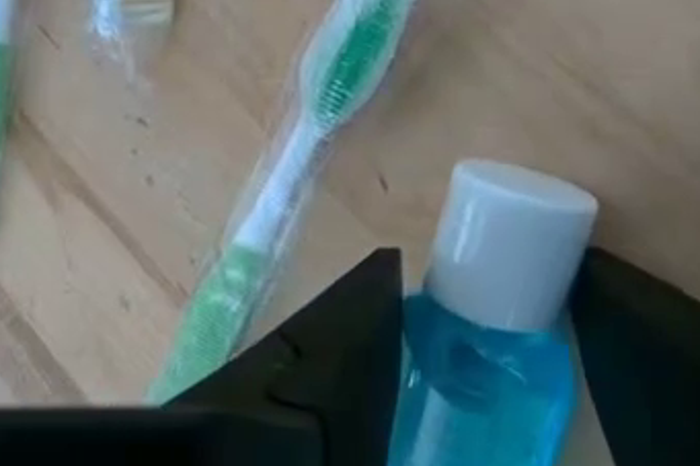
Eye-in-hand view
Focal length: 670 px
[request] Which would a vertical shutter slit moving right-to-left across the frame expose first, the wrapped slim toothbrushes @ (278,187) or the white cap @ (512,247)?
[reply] the white cap
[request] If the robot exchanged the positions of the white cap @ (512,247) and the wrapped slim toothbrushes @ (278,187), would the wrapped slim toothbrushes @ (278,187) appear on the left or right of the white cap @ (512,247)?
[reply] right
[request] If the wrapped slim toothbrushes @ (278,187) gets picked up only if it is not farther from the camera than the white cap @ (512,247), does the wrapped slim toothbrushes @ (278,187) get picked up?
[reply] no
